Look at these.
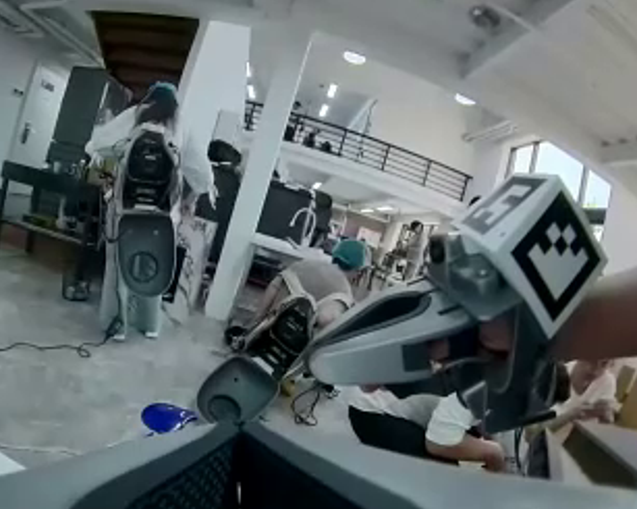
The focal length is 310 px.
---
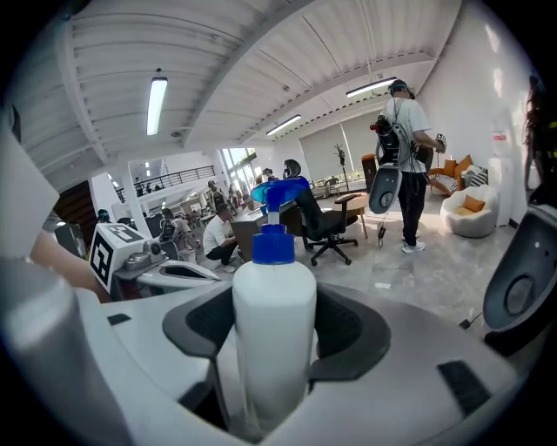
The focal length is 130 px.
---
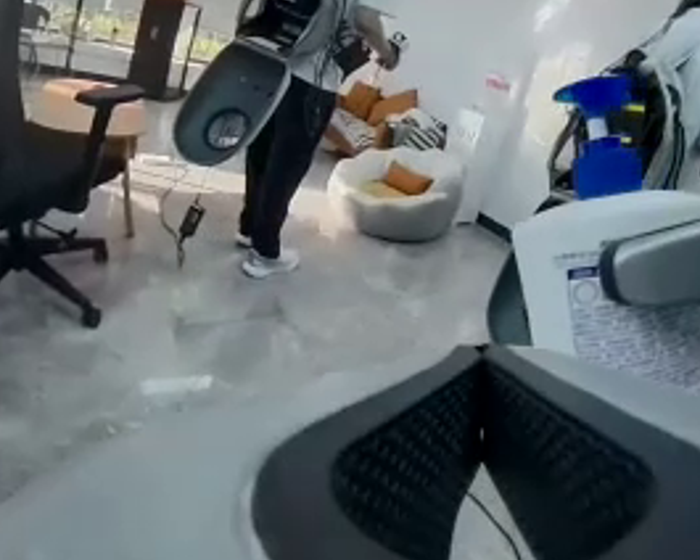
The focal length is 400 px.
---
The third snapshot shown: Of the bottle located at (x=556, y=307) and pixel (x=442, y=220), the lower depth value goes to the bottle located at (x=556, y=307).
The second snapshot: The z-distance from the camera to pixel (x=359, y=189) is 4.1 metres.
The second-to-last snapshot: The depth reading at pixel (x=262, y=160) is 6.2 metres.
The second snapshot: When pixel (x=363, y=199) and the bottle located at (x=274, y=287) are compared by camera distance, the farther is pixel (x=363, y=199).
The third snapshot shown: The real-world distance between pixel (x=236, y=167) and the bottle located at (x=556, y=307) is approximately 3.0 metres.
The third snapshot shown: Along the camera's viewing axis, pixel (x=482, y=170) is 2.9 metres out.
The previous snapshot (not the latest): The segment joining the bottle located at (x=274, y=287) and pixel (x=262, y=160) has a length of 6.9 metres.
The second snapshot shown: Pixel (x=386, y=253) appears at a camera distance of 1.2 metres.
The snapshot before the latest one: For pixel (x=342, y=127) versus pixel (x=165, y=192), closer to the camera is pixel (x=342, y=127).
